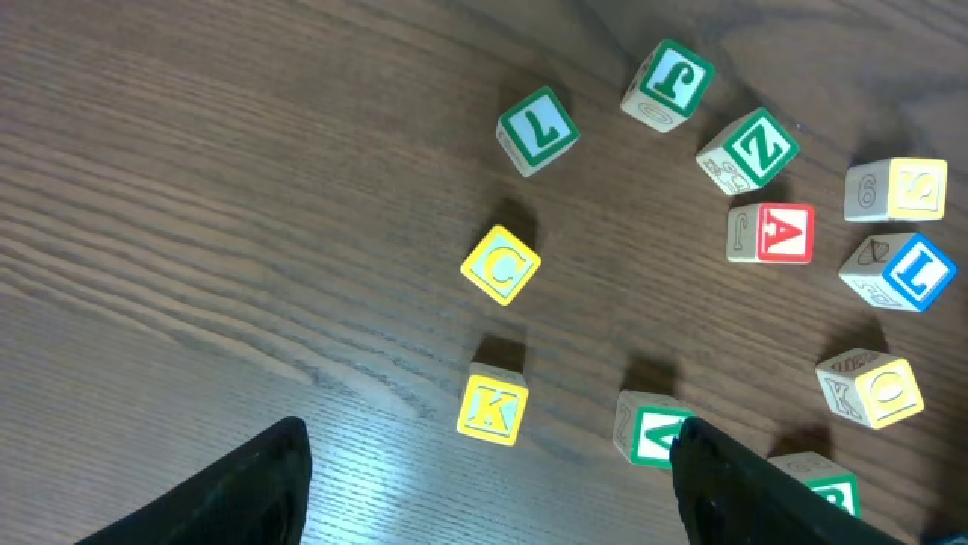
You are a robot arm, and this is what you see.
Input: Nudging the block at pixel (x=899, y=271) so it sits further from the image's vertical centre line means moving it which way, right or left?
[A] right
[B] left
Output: [A]
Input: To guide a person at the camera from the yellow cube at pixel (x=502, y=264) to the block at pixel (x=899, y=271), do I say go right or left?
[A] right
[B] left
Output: [A]
